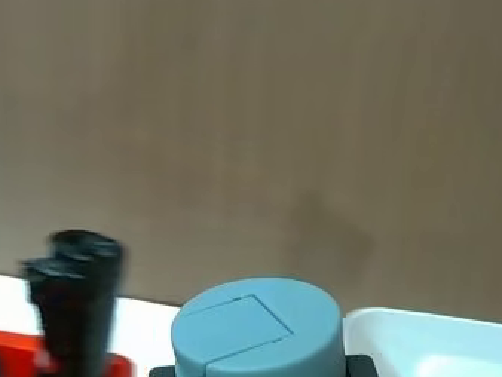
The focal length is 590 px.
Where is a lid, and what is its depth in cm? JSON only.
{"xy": [256, 340], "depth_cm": 14.2}
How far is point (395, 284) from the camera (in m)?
0.52
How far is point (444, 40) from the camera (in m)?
0.42
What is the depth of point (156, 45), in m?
0.47
